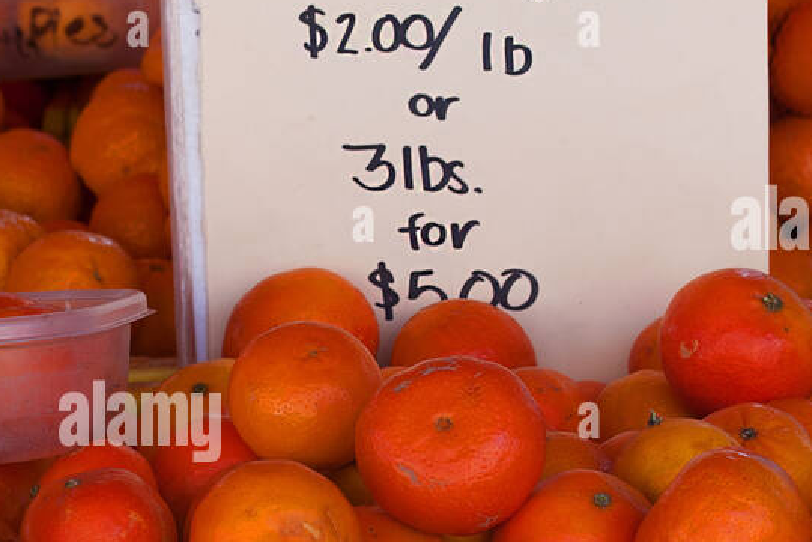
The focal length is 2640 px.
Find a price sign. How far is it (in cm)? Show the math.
Pixel: (472, 60)
Endpoints: (173, 95), (760, 24)
Span in pixels = sqrt((760 - 173)**2 + (95 - 24)**2) = 591 px
Actual span ~ 22.5 cm
Distance = focal length * actual span / span in pixels = 2640 * 22.5 / 591 = 100.5 cm
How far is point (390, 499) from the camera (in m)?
0.833
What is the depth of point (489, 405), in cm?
81.9
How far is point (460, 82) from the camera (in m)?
1.005
